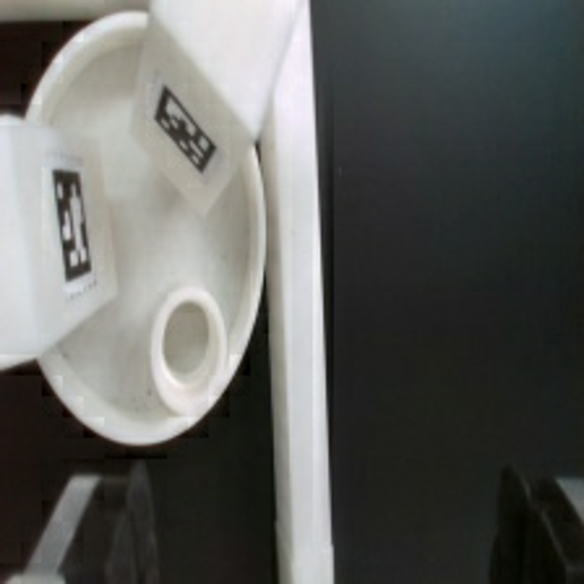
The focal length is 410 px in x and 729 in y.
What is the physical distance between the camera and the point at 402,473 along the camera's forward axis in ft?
0.849

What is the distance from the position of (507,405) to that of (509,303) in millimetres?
39

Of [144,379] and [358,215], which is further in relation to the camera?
[358,215]

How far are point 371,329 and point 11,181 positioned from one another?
18.5 cm

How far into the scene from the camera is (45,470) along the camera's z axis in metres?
0.193

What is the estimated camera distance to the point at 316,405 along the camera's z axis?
0.668ft

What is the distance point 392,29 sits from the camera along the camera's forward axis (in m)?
0.241

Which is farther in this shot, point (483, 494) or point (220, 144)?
point (483, 494)

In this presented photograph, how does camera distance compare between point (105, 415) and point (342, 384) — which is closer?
point (105, 415)

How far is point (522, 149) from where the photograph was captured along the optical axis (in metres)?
0.276

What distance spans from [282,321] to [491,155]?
0.161 m

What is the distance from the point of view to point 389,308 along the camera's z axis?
249 millimetres

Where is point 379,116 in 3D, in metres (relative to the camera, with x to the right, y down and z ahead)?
(0.049, -0.056, 0.241)

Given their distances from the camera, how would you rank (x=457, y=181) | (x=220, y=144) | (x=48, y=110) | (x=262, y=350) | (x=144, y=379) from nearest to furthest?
1. (x=220, y=144)
2. (x=48, y=110)
3. (x=144, y=379)
4. (x=262, y=350)
5. (x=457, y=181)

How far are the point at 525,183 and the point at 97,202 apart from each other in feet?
0.853

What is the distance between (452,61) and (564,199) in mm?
108

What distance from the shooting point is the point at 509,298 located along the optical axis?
279 mm

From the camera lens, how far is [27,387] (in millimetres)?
189

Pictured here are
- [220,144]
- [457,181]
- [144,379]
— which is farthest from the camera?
[457,181]

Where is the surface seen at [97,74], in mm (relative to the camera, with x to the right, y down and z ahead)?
(-85, -51, 178)

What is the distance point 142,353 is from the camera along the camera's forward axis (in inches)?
7.79

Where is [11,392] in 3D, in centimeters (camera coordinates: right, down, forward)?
(-12.9, 2.7, 18.7)

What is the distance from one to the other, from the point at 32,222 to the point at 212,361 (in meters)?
0.090
